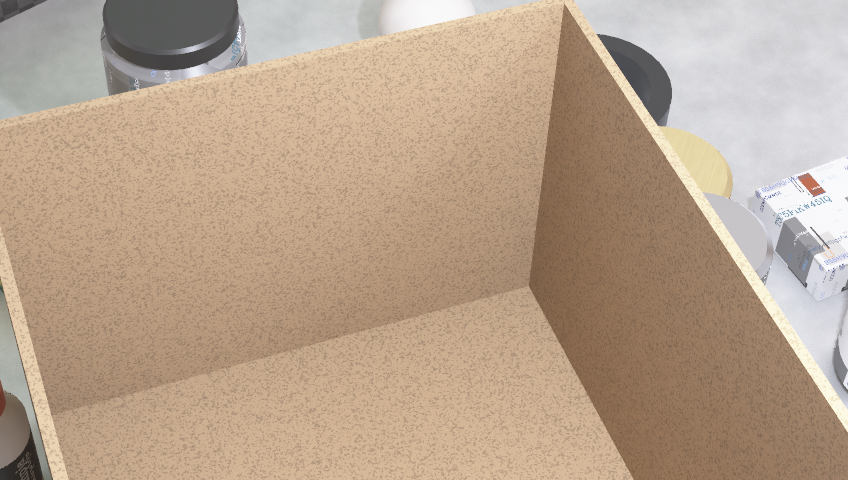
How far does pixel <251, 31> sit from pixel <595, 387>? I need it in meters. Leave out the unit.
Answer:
0.380
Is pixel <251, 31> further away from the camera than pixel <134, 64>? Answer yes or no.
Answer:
yes
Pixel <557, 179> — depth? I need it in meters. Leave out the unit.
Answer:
0.861
